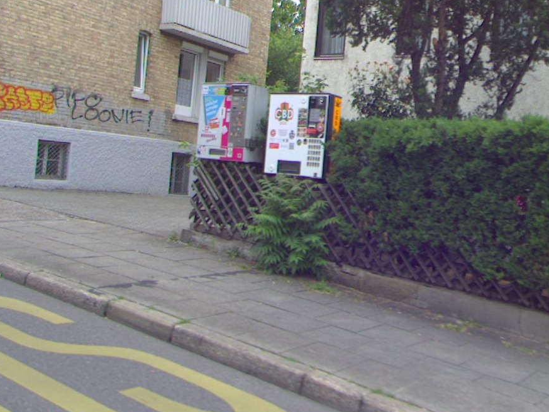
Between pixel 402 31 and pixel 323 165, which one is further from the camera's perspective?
pixel 402 31

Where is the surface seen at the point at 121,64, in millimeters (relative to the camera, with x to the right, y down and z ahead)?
(-3882, -3569, 17053)

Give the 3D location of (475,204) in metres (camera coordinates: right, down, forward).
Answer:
(2.04, -0.01, 6.08)

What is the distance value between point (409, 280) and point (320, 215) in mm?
1401

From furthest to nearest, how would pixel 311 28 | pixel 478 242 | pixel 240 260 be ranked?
pixel 311 28, pixel 240 260, pixel 478 242

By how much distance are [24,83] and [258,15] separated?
849cm

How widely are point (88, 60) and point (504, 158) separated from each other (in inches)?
504

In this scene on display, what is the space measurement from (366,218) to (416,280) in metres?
0.91

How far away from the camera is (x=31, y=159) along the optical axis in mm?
15357

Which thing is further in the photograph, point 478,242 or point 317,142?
point 317,142

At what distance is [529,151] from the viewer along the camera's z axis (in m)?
5.66

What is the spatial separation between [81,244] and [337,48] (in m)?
8.42

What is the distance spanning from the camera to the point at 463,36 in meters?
9.00

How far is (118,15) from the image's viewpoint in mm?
16789

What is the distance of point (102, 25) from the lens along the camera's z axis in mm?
16468

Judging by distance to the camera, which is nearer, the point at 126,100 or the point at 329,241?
the point at 329,241

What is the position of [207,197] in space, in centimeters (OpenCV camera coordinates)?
(-93, -13, 941)

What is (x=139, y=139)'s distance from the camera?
17.7 metres

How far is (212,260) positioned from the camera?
8.29 metres

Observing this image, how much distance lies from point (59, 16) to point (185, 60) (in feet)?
20.0

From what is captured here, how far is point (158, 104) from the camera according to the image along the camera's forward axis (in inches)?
714

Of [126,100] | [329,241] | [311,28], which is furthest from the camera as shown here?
[126,100]

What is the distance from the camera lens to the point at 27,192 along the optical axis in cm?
1436
